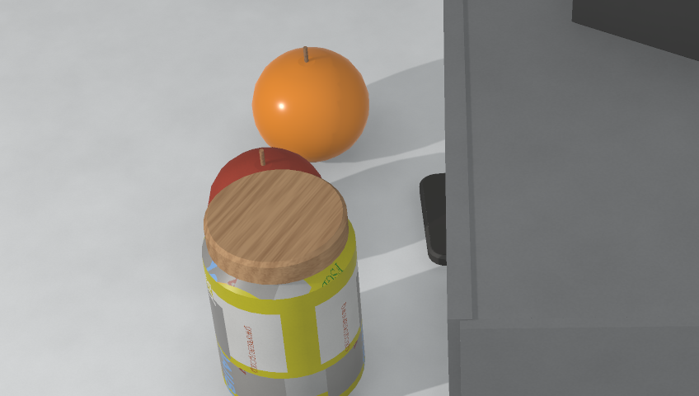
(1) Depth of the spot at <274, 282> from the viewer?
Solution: about 27.9 inches
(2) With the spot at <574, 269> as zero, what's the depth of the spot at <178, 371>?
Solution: about 13.6 inches
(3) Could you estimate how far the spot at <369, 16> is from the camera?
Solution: about 41.0 inches
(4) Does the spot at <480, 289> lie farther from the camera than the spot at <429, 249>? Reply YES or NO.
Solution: NO
